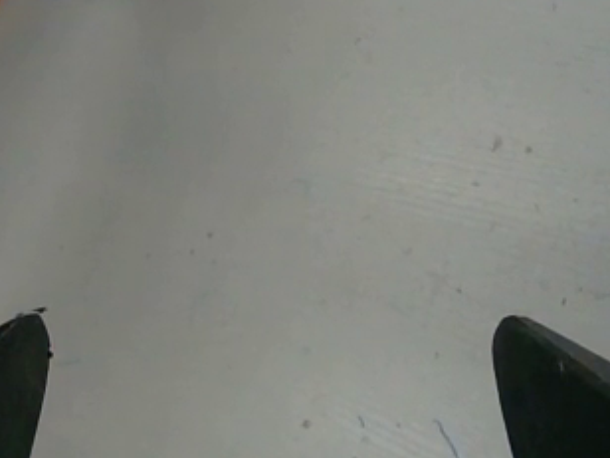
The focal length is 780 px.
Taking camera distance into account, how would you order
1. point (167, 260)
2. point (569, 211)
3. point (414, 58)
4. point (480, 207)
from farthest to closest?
point (167, 260) > point (414, 58) > point (480, 207) > point (569, 211)

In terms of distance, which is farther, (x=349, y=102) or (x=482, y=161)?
(x=349, y=102)

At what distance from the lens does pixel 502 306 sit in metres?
0.336

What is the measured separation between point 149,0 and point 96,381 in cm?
25.0

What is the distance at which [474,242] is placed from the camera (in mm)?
349

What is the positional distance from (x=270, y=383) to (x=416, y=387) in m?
0.083

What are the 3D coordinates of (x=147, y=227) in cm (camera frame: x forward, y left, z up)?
(47.4, 9.6, 0.1)

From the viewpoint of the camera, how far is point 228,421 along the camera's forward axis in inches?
16.07

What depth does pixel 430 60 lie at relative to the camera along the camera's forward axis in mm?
381

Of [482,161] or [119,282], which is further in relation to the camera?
[119,282]

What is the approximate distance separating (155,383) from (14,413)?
12.68 inches

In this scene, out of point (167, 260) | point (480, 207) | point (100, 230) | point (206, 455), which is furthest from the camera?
point (100, 230)

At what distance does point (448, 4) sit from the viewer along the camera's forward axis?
0.381 m

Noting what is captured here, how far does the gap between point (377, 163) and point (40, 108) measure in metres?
0.297

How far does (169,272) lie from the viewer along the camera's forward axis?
45.5cm

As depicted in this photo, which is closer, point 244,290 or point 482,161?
point 482,161

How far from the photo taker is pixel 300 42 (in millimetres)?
432

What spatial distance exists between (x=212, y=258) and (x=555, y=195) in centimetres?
19.2

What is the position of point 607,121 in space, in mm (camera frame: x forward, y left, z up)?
(326, -125, 44)

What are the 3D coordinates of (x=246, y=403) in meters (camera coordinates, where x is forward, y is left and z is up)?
(0.404, 0.031, -0.091)

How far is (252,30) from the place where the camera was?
17.92 inches

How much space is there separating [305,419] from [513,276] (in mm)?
123

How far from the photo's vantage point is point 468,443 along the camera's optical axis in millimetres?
332
